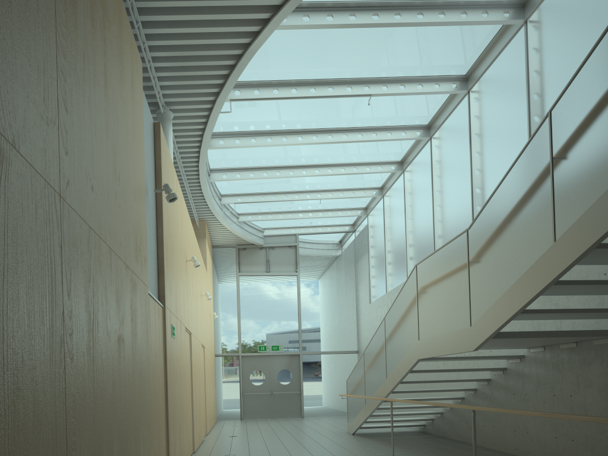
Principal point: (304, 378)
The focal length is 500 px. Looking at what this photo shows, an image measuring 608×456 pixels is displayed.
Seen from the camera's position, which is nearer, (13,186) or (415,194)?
(13,186)

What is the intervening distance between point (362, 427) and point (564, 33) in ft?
23.5

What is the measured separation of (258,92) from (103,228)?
635 cm

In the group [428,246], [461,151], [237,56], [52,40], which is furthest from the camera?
[428,246]

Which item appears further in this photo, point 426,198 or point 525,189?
point 426,198

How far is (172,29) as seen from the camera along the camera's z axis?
228 inches

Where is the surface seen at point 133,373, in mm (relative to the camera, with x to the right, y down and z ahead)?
(-1306, -45, 3859)

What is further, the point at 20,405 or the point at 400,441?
the point at 400,441

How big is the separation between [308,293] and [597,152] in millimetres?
13587

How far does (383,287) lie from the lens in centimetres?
1378

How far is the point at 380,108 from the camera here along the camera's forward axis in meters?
9.19

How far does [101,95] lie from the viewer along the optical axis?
3171mm

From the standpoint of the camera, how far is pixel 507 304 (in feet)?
14.4

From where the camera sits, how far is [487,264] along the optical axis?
188 inches

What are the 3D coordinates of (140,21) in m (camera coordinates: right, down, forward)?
(-1.82, -3.98, 5.61)

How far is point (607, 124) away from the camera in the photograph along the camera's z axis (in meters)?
3.18

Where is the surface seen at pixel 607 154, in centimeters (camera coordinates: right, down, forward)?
(192, -142, 319)

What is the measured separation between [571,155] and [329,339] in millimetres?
13269

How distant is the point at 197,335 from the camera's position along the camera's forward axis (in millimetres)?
9726

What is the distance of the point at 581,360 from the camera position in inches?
228

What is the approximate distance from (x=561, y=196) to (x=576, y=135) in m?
0.40

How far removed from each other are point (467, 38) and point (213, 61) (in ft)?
12.3

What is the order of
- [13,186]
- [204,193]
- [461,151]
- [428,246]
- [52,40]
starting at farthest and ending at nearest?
[204,193] → [428,246] → [461,151] → [52,40] → [13,186]
